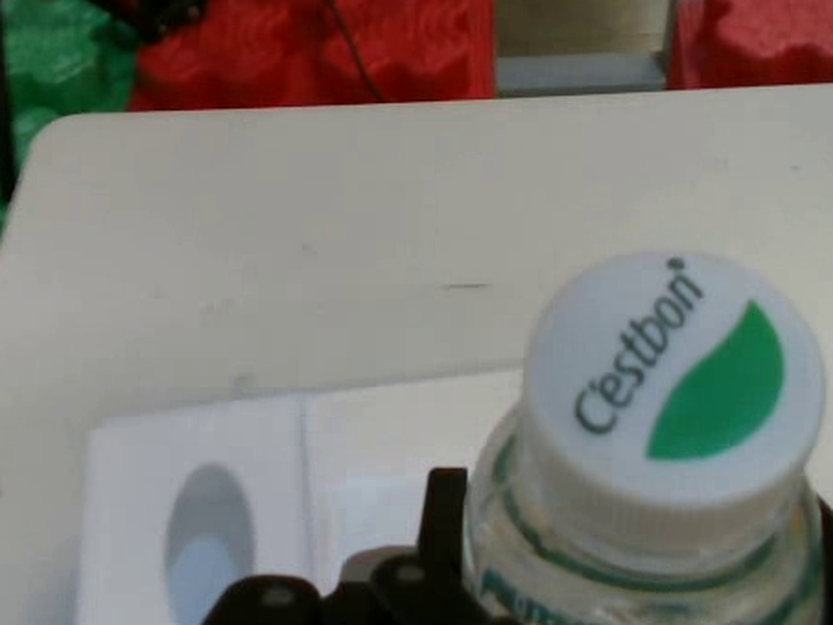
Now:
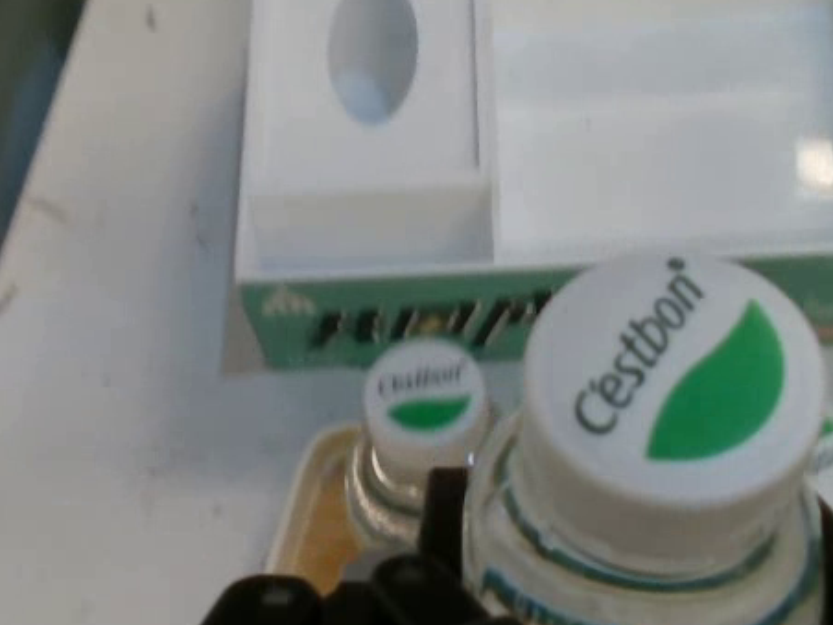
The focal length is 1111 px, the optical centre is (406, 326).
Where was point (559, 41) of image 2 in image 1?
[408, 492]
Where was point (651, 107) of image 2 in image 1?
hidden
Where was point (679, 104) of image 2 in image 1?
hidden
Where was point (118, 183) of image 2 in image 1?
out of view
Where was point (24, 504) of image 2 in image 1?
out of view
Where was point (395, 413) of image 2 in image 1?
out of view
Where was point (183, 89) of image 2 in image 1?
[24, 570]
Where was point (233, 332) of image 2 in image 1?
out of view
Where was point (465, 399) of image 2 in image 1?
out of view
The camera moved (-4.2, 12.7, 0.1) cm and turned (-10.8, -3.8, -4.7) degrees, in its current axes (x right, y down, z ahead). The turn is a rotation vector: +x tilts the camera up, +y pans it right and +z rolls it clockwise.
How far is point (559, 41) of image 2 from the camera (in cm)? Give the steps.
Same point in image 1: (408, 492)
Lens distortion: small
With the camera's turn undone = (408, 492) rotated by (10.8, 3.8, 4.7) degrees = (477, 284)
Disparity in y = 284 - 41 = 243 px
Pixels from centre = 284 - 326 = -42 px
Depth = (focal length × move down - pixels from centre × move ahead) / disparity = (1111 × 12.7 - (-42) × 0.1) / 243 = (14109.7 - (-4.2)) / 243 = 14113.9 / 243 = 58.1 cm
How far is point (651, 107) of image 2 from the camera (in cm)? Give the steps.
Same point in image 1: hidden, so can't triangulate
Estimated depth ≈ 55.6 cm
